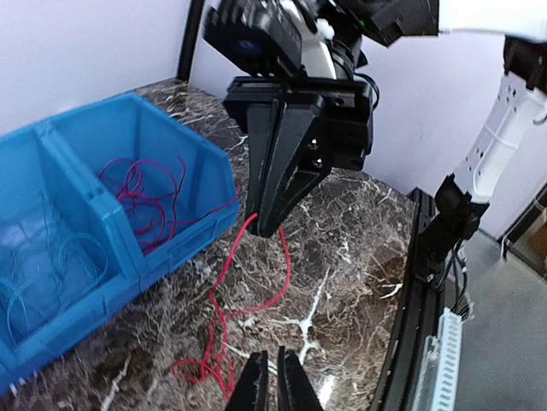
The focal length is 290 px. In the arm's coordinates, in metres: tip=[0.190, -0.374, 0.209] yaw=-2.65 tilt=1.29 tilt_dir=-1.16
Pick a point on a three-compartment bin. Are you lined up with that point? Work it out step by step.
Three-compartment bin: at (79, 257)
Spot straight below the gripper: below the picture
Error right in the picture ≈ -0.177 m
Error up in the picture ≈ 0.148 m
Picture right, in the arm's axes = (cos(yaw), sin(yaw)) = (cos(-2.65), sin(-2.65)) = (-0.882, -0.472)
Picture up, in the arm's axes = (-sin(yaw), cos(yaw)) = (0.472, -0.882)
Move = error right × picture right + error up × picture up = -0.177 × (-0.882, -0.472) + 0.148 × (0.472, -0.882) = (0.226, -0.047) m
Goal = tip + move = (0.190, -0.374) + (0.226, -0.047) = (0.416, -0.421) m
Distance to move = √(0.226² + (-0.047)²) = 0.231 m
Lined up (within 0.02 m)? 0.231 ≥ 0.02, so no
